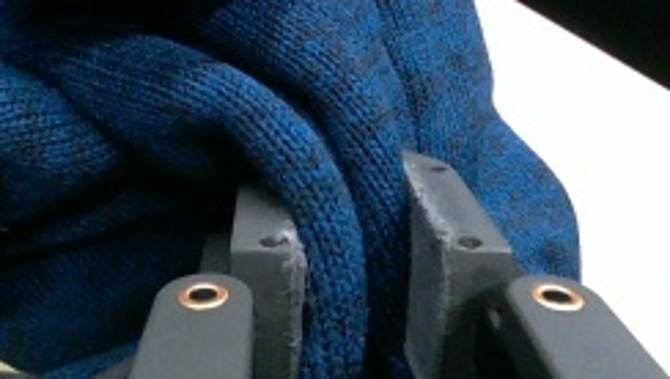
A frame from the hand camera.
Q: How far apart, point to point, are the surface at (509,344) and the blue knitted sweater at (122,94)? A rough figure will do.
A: about 63 mm
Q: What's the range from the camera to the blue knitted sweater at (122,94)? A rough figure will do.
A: about 86 mm
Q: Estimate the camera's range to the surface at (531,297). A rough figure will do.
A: about 74 mm
